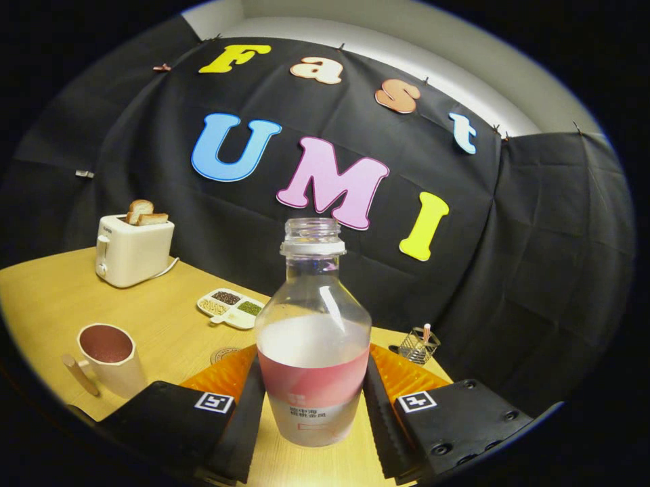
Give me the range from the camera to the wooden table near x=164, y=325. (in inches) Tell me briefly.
Depth: 12.8 inches.
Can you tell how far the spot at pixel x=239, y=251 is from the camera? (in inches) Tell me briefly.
I'd say 29.5 inches.
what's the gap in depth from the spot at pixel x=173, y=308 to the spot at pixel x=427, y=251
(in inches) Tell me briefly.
Roughly 15.8 inches farther from the camera.
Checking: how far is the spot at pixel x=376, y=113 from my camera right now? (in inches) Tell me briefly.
I'd say 28.9 inches.
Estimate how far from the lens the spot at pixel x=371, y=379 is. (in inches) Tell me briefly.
That's 3.7 inches.
